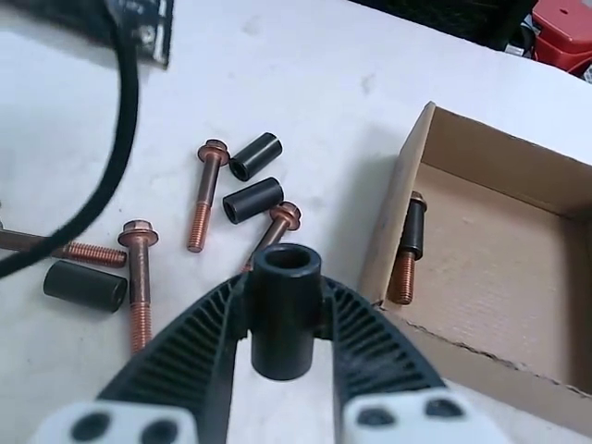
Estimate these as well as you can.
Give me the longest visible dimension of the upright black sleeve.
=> 0.042m.
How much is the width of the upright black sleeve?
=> 0.022m.
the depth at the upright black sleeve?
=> 0.116m.
